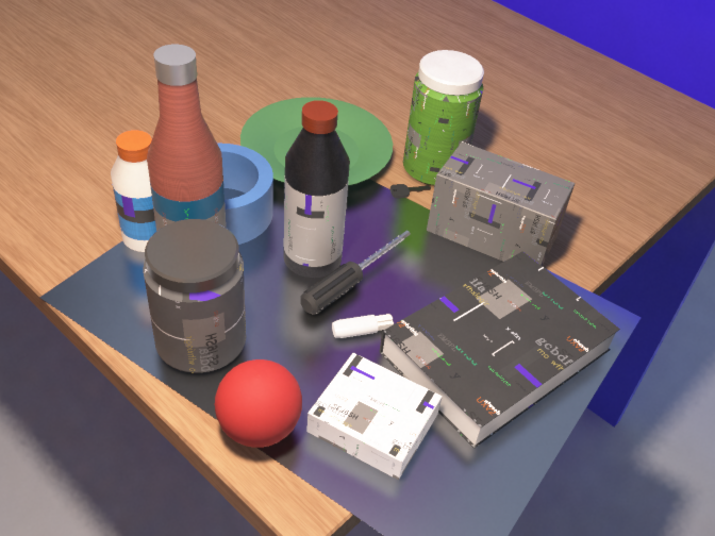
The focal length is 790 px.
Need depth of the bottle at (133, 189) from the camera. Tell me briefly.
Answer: The distance between the lens and the bottle at (133, 189) is 71.2cm.
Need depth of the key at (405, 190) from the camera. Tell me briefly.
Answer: The distance between the lens and the key at (405, 190) is 85.7cm.
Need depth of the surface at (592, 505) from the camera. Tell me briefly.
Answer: The distance between the lens and the surface at (592, 505) is 134.9cm.
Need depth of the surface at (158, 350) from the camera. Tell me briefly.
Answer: The distance between the lens and the surface at (158, 350) is 66.9cm.
